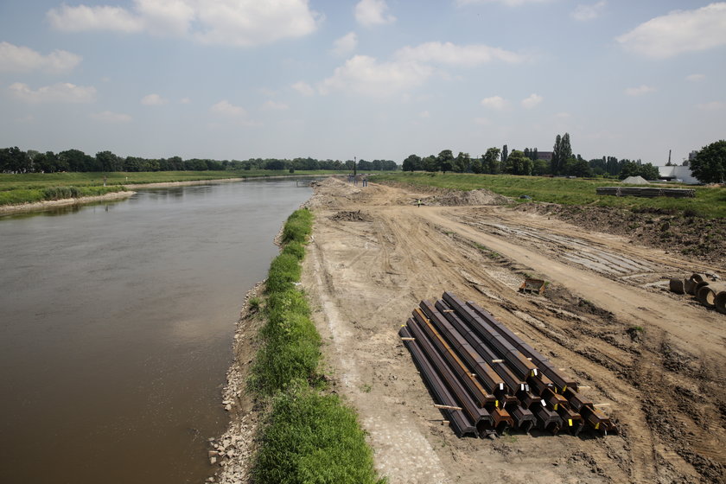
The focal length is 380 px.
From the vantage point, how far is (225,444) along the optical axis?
9.05 meters

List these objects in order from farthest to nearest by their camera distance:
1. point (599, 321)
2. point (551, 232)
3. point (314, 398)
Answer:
point (551, 232)
point (599, 321)
point (314, 398)

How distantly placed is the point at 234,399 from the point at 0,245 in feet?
103

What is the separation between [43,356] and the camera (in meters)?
13.3

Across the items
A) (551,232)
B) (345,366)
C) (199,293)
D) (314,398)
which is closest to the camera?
(314,398)

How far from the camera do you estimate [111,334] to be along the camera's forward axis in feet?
48.9

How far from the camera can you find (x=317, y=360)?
1151cm

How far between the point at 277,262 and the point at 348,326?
26.9 feet

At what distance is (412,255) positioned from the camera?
2505 centimetres

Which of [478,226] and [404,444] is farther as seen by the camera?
[478,226]

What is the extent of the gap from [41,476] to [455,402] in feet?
31.1

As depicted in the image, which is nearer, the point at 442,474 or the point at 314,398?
the point at 442,474

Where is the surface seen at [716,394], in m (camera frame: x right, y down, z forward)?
(9.15, 3.95, 9.86)

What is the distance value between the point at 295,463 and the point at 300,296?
373 inches

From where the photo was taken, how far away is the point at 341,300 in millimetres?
16953

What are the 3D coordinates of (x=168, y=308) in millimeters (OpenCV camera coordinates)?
(-8939, 3032, 17453)

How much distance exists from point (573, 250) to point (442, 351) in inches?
723

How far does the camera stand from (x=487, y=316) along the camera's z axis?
12.4 metres

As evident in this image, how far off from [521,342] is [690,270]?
15.7 metres

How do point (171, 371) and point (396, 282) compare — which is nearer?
point (171, 371)

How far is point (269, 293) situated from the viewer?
696 inches

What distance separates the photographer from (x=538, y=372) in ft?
30.0

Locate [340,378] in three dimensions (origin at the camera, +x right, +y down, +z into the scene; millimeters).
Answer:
(-625, 3884, 10789)
